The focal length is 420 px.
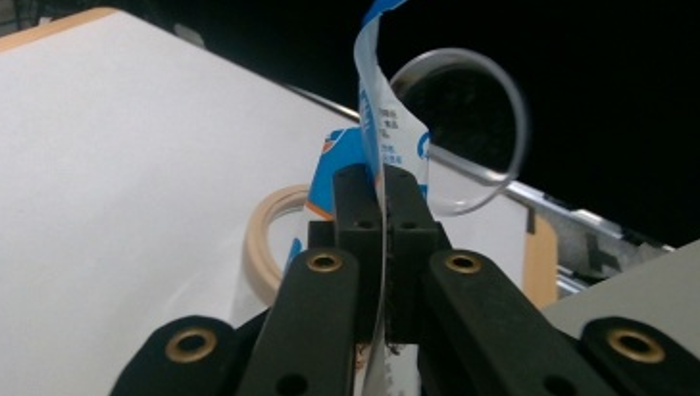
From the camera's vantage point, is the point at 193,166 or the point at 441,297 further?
the point at 193,166

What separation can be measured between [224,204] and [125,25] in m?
0.280

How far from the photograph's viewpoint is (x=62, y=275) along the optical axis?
0.247 meters

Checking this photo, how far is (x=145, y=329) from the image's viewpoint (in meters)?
0.240

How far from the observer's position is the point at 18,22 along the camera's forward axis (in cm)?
151.6

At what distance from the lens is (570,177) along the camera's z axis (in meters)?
1.018

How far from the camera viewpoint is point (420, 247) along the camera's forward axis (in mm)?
86

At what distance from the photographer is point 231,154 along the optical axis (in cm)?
36.5

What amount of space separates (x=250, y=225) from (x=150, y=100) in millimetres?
250

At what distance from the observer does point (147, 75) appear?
408mm

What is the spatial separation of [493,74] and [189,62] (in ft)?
1.189

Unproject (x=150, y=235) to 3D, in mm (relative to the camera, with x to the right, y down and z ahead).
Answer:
(-138, 26, 285)

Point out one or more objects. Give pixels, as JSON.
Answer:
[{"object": "tan ring", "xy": [266, 239]}, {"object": "pouch", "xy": [387, 123]}, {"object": "clear ring", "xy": [474, 123]}]

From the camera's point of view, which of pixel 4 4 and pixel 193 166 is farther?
pixel 4 4

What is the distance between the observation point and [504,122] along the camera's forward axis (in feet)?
0.641

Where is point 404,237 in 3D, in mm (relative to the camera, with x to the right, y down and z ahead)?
(11, 8, 86)

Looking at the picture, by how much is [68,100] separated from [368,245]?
1.226ft

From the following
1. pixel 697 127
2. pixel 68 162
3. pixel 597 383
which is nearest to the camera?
pixel 597 383
